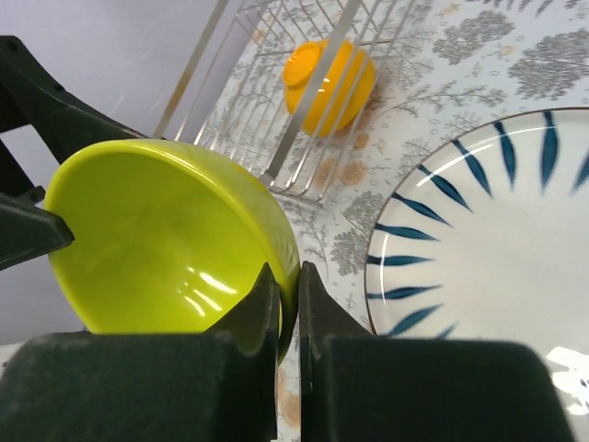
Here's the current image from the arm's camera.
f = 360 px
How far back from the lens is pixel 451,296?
Close to 235 mm.
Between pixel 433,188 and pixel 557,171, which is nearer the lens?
Should be pixel 557,171.
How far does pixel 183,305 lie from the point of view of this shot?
Somewhere near 178 mm.
